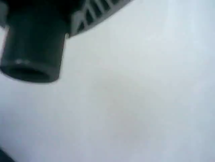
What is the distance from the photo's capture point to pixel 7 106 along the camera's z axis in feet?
0.784

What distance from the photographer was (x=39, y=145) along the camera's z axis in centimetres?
23.3

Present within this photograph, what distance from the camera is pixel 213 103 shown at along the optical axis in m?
0.163

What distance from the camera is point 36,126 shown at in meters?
0.230
